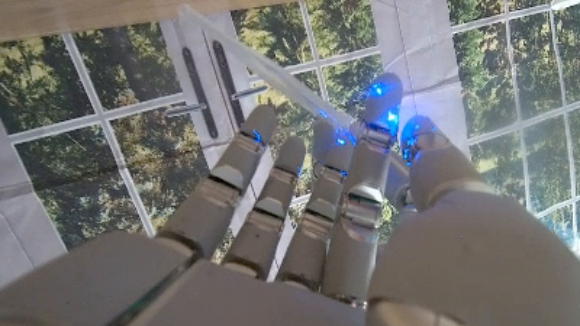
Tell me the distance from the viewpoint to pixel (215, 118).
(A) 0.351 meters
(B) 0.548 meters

(B)

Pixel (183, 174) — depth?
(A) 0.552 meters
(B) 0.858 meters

(A)

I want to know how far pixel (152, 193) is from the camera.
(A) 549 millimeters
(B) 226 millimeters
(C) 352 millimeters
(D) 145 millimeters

(A)

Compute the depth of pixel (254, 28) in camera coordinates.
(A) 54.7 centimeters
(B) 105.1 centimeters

(A)

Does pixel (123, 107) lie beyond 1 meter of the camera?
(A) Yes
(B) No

(B)

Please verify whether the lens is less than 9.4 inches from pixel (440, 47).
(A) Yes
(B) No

(B)

